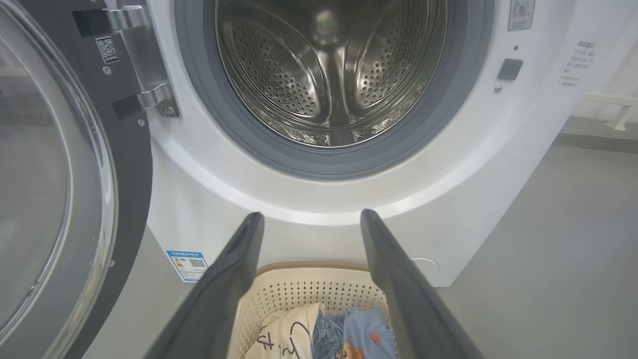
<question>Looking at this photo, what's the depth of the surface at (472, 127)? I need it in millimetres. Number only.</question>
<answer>310</answer>
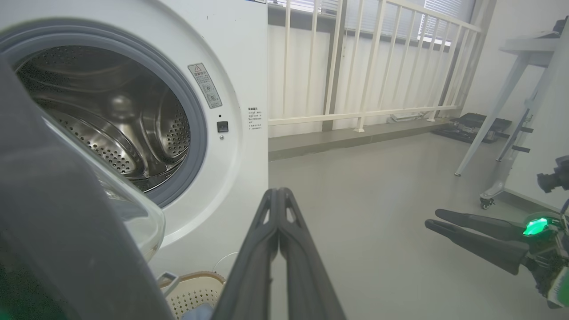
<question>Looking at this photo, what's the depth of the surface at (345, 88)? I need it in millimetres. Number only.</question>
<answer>1526</answer>
